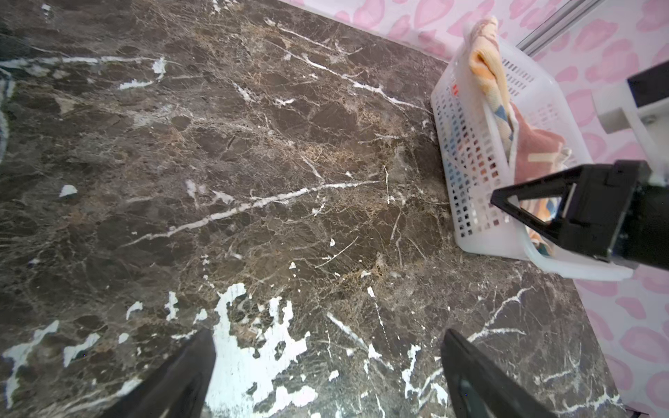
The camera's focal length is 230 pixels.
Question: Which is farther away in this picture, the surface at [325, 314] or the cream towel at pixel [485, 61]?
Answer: the cream towel at pixel [485, 61]

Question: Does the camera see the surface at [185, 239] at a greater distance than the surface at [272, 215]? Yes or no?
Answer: no

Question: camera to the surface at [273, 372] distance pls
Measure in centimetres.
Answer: 20.4 cm

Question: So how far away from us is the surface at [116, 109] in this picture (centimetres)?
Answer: 21.6 cm

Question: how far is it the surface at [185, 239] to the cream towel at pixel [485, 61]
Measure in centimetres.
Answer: 38.1 cm

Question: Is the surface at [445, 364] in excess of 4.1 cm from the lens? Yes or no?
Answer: yes

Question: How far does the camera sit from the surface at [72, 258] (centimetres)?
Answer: 17.4 cm

